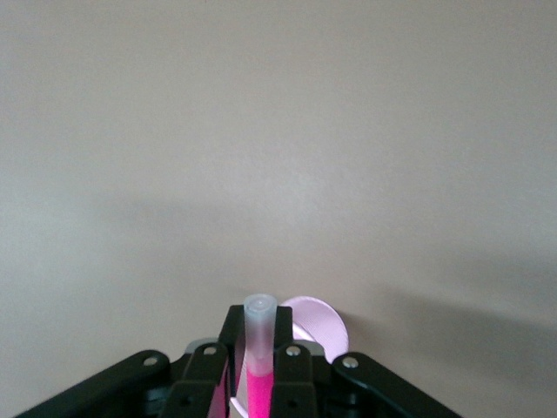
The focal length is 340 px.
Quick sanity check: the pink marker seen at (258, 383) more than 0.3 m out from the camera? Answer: No.
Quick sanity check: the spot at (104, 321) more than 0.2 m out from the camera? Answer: Yes.
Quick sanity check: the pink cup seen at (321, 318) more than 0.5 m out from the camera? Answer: No.
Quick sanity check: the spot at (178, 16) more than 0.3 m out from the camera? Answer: Yes.
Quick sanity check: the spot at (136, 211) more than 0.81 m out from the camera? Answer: No.
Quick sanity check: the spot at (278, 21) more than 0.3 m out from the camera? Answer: Yes.
